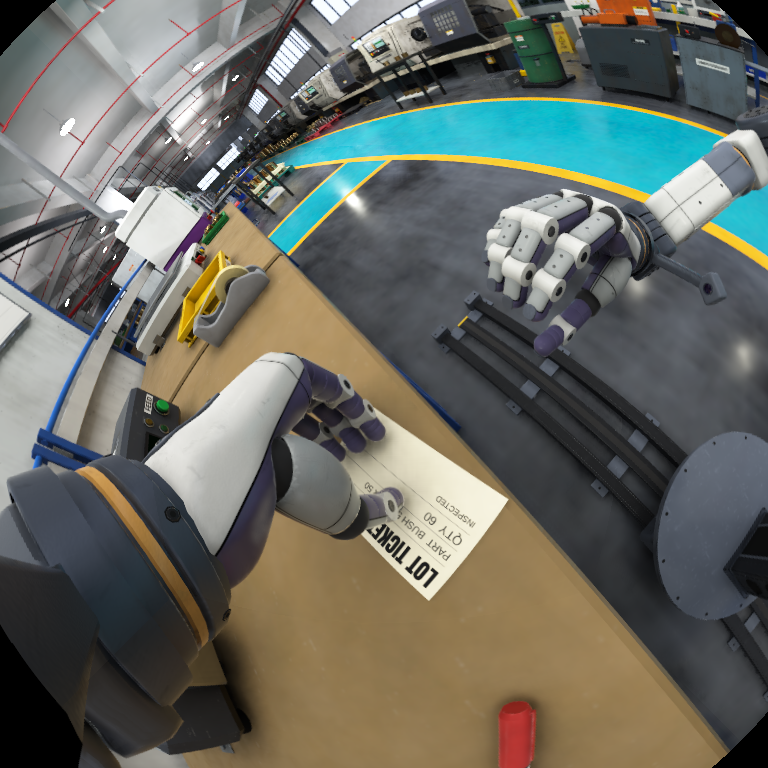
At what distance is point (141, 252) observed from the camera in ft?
4.504

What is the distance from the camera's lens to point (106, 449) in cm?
59.8

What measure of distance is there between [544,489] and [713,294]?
836 mm

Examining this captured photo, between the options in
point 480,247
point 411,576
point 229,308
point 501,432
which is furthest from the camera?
point 480,247

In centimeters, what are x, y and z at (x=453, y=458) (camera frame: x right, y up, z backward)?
(4.2, -4.5, -17.6)

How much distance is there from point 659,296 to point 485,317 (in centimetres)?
76.7

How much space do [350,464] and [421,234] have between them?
1.816m

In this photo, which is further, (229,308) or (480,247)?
(480,247)

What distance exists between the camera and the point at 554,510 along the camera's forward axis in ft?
2.595

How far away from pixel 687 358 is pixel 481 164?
1.882 metres

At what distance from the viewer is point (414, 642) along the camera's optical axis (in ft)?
0.441

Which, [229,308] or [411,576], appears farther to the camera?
[229,308]

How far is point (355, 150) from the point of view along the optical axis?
353.7 centimetres

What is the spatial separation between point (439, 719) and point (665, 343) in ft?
3.979

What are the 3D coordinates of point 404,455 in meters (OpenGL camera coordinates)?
(0.013, -0.047, -0.194)

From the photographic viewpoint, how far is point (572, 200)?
13.7 centimetres

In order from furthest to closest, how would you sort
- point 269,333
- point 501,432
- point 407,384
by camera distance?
point 501,432, point 269,333, point 407,384

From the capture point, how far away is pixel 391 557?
0.550 feet

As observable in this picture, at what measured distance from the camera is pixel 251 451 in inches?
3.15

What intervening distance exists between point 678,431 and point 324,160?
5.745 metres

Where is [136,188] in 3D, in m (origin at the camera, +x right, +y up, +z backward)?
(-10.386, 8.204, -7.837)

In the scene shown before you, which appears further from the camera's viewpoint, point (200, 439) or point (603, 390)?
point (603, 390)

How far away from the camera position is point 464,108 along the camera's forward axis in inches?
96.91
